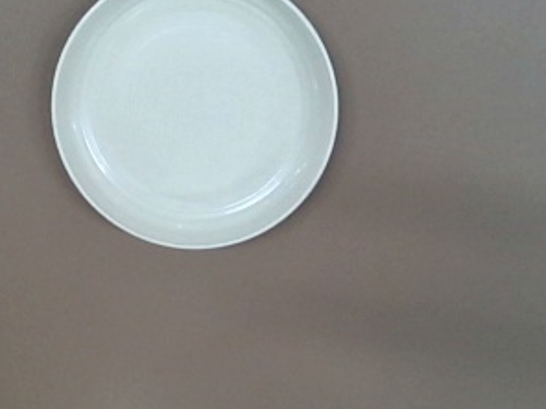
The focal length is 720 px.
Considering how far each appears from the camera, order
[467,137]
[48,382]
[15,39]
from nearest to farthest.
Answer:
[15,39], [467,137], [48,382]

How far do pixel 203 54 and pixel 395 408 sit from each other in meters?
0.329

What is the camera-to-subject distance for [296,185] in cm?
52.2

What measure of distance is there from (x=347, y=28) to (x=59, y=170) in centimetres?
23.3

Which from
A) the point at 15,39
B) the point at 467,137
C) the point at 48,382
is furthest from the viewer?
the point at 48,382

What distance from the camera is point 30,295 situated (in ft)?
1.817

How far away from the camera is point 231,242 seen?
53.0 centimetres

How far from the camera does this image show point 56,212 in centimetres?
53.5

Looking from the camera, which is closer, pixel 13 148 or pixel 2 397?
pixel 13 148

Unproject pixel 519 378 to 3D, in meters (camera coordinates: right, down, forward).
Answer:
(0.198, 0.142, 0.600)

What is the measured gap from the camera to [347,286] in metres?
0.567

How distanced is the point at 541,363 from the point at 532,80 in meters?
0.230

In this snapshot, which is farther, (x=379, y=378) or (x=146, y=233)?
(x=379, y=378)

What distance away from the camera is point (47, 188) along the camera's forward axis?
1.732 feet

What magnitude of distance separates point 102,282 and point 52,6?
21.3 centimetres

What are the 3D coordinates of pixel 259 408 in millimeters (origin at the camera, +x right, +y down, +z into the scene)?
(-12, 170, 596)

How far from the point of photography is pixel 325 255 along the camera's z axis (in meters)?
0.557

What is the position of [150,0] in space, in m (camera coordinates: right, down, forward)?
(-0.084, -0.139, 0.482)

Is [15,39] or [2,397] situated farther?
[2,397]

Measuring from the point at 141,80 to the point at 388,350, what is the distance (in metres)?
0.290

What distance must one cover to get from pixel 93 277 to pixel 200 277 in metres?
0.085

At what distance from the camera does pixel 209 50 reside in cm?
50.0

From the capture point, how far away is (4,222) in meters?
0.534
